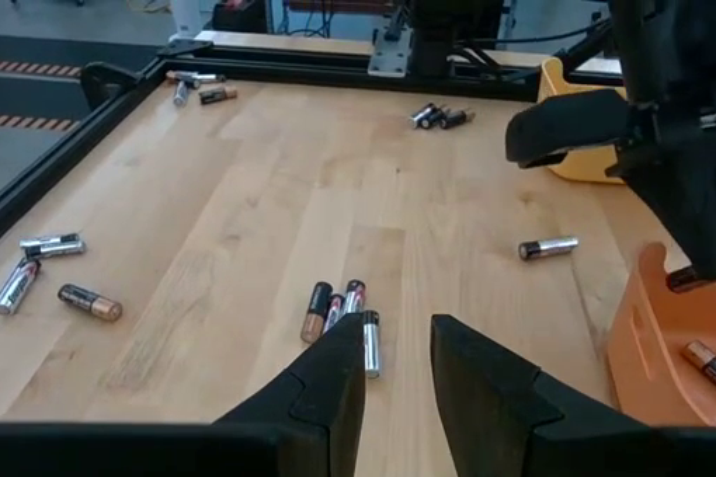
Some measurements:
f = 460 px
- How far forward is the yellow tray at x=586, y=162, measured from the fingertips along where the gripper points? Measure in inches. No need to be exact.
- The yellow tray at x=586, y=162 is 14 in ahead.
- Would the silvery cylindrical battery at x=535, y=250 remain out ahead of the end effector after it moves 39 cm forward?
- No
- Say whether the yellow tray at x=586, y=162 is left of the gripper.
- No
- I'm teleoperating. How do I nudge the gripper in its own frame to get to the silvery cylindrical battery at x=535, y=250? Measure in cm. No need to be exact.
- It's 14 cm right, 7 cm down and 26 cm forward.
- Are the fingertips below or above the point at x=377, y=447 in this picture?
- The fingertips appear above the point at x=377, y=447 in the picture.
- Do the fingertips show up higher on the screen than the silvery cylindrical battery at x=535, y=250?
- No.
